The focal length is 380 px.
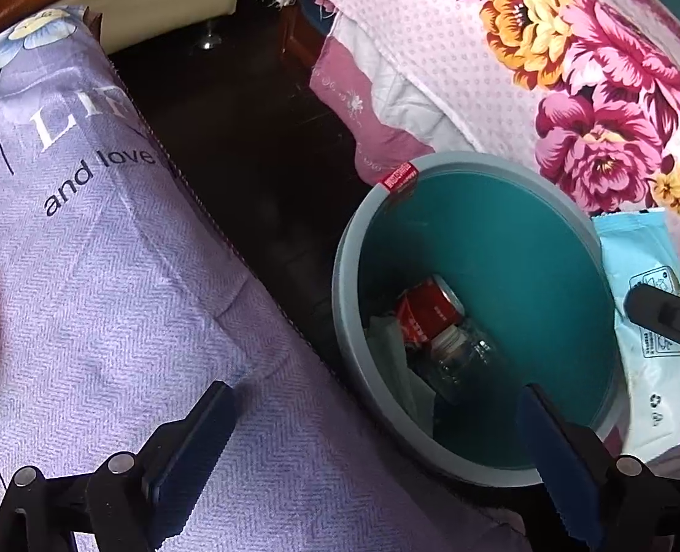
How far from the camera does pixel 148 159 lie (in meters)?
0.169

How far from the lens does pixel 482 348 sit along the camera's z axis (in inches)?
15.28

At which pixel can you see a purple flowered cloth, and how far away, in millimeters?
(107, 318), 123 millimeters

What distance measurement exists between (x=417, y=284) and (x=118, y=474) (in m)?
0.354

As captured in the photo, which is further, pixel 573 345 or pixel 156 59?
pixel 156 59

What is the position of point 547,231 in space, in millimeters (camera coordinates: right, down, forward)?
(178, -40, 289)

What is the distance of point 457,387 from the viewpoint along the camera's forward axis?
380 mm

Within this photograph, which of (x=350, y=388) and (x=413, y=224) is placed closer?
(x=350, y=388)

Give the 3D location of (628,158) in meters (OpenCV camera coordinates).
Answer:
(0.243, -0.104, 0.241)

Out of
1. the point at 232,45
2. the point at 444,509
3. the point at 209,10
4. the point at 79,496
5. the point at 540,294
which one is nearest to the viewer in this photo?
the point at 79,496

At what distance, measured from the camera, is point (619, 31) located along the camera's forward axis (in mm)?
208

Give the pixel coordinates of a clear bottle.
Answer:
(457, 357)

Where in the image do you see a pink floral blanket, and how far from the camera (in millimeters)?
[599, 90], 235 millimeters

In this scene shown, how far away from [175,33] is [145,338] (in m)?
1.163

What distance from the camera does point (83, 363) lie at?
0.115m

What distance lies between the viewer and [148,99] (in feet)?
2.660

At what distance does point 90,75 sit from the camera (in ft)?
0.564

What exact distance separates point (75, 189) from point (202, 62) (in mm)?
983

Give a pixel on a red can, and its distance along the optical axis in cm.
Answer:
[432, 308], 37.2 cm

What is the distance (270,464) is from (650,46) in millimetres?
416

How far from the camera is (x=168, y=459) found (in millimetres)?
74
